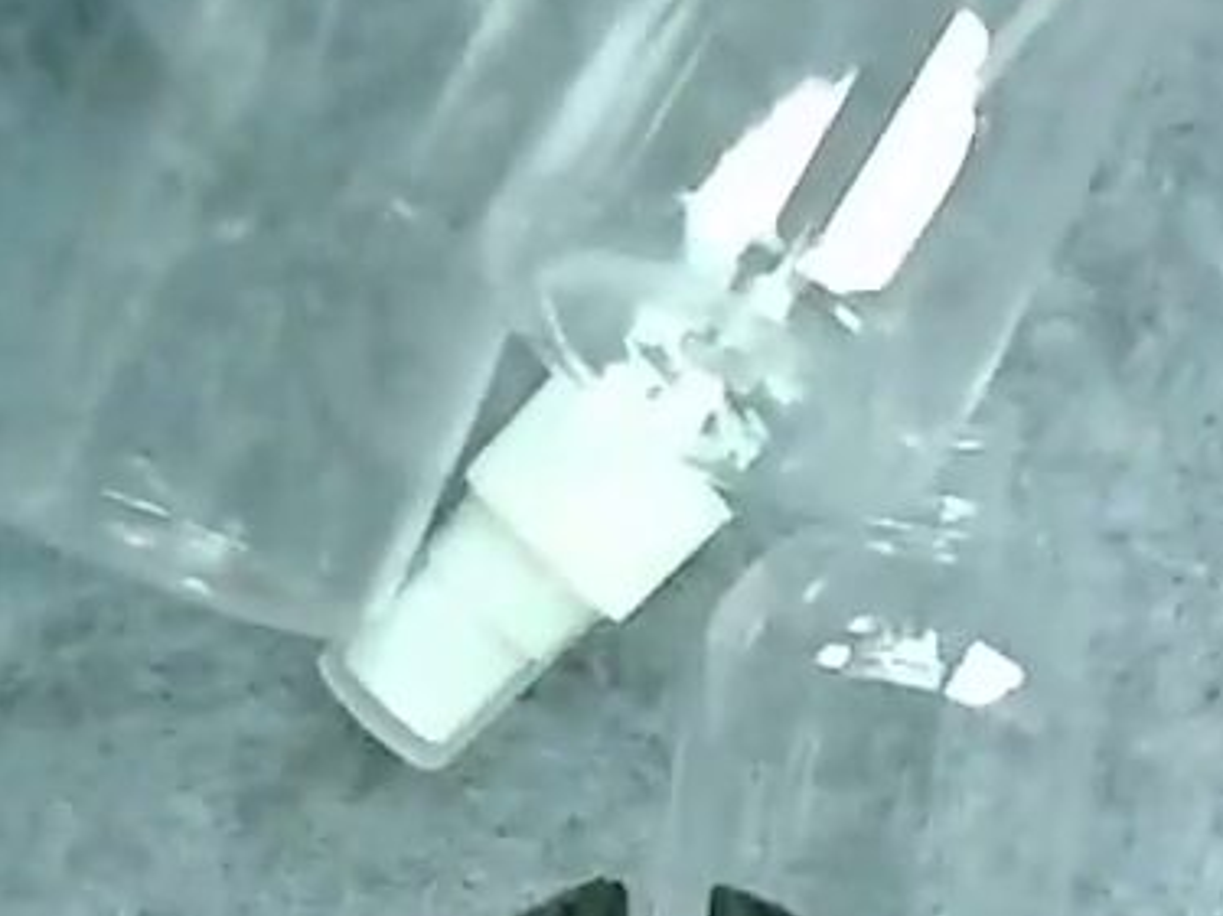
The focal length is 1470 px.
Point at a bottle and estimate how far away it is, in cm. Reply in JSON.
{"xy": [771, 246], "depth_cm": 15.3}
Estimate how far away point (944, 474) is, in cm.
16.1
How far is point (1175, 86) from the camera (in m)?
0.16
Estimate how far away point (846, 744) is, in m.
0.16
